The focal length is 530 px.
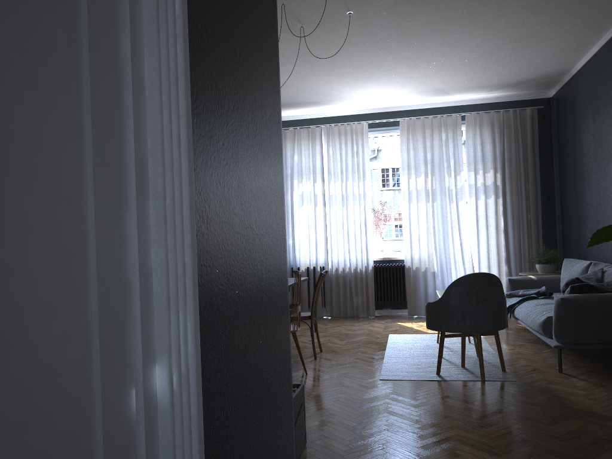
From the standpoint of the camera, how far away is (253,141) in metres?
1.82

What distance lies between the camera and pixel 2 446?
2.31 feet

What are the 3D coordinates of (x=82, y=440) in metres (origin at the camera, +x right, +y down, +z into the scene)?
(-0.37, 0.33, 0.87)

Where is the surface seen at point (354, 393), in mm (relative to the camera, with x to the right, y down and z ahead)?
(345, 1103, 3758)

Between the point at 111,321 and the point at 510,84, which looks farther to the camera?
the point at 510,84

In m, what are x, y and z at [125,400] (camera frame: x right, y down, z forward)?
(-0.34, 0.30, 0.99)

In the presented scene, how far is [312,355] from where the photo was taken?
5.11 meters

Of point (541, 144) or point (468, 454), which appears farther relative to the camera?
point (541, 144)

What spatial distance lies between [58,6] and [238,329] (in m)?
0.99

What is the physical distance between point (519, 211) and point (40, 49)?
23.3 feet

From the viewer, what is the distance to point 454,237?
7.25 metres

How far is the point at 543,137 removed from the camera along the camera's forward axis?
23.9 feet

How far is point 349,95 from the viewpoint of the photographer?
6.97 m

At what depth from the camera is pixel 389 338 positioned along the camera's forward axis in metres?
5.80

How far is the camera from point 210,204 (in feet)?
4.58

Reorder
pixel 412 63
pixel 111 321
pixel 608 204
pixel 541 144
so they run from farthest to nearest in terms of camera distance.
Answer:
pixel 541 144 → pixel 412 63 → pixel 608 204 → pixel 111 321

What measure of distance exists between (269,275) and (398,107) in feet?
20.4

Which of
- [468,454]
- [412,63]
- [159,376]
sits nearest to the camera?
[159,376]

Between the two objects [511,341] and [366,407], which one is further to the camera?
[511,341]

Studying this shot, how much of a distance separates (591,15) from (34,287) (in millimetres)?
5311

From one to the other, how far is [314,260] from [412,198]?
5.45 ft

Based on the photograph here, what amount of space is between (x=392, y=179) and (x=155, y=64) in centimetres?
700

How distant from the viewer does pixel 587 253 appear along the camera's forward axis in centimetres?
604
